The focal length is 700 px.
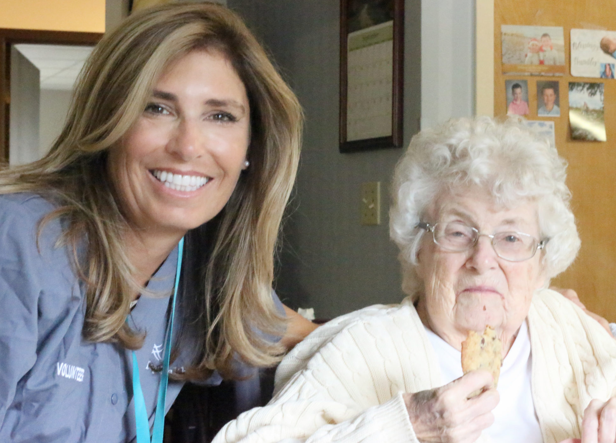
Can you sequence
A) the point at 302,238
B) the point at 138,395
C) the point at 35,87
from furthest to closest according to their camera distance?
1. the point at 35,87
2. the point at 302,238
3. the point at 138,395

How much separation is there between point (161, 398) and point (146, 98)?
2.03 feet

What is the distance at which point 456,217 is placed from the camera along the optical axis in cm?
140

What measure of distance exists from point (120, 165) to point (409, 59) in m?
1.17

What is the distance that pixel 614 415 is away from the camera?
122 centimetres

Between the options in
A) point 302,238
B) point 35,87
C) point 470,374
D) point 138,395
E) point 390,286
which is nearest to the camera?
point 470,374

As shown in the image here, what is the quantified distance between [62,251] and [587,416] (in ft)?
3.24

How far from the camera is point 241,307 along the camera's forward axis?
1.55 metres

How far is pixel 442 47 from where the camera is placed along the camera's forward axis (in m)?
2.14

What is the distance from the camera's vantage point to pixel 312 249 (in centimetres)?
278

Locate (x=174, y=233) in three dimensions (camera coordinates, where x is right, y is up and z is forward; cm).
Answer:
(-27, -2, 142)

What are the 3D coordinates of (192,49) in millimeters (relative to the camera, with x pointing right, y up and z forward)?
(-222, 330, 1338)

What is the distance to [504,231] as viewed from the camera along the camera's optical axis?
1.39 metres

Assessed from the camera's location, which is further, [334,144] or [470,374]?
[334,144]

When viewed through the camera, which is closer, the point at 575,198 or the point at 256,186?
the point at 256,186

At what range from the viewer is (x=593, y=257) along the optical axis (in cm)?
243

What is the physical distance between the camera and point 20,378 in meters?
1.21

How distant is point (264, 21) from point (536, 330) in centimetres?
214

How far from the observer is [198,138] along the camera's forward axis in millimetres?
1308

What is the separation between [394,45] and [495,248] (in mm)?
1079

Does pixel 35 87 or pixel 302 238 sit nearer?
pixel 302 238

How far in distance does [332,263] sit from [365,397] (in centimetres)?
130

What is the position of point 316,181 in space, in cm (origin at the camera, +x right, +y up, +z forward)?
(3, 16, 273)
